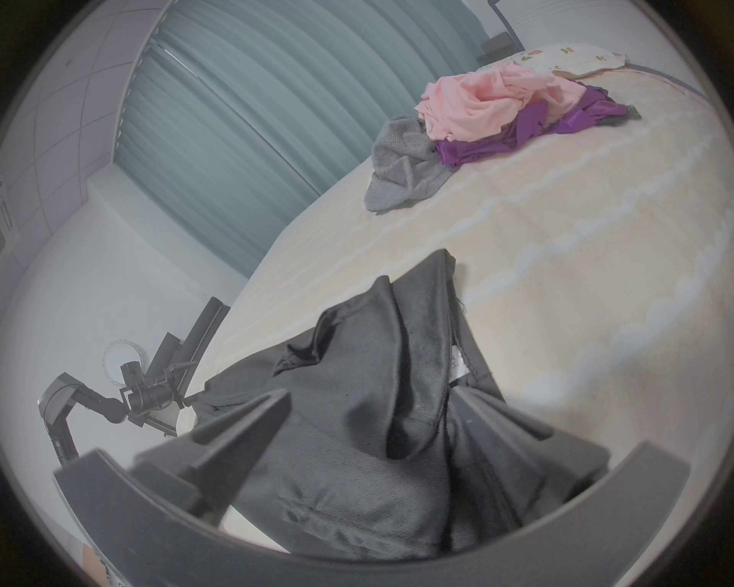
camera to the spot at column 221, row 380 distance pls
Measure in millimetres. 366
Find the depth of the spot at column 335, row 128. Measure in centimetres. 105.3
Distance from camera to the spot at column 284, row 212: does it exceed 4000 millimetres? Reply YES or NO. NO.
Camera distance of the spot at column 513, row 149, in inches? 7.3
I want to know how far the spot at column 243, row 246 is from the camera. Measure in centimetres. 195.9
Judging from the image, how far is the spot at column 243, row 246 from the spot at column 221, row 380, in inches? 80.1
